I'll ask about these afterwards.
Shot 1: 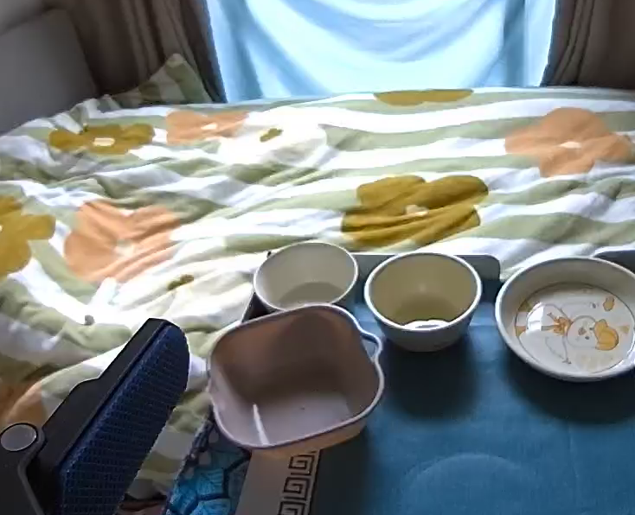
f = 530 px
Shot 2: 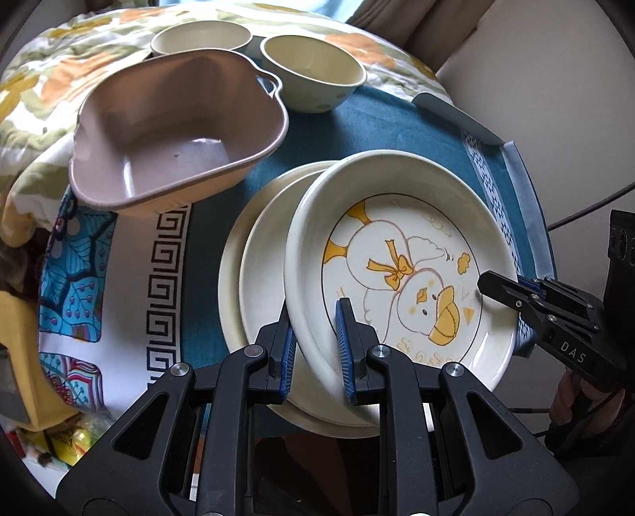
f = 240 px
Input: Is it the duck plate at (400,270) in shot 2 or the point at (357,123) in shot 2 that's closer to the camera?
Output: The duck plate at (400,270) in shot 2
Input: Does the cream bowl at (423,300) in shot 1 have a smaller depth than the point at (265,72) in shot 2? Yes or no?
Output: No
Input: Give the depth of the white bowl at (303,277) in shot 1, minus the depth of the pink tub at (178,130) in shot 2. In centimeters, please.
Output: 41.6 cm
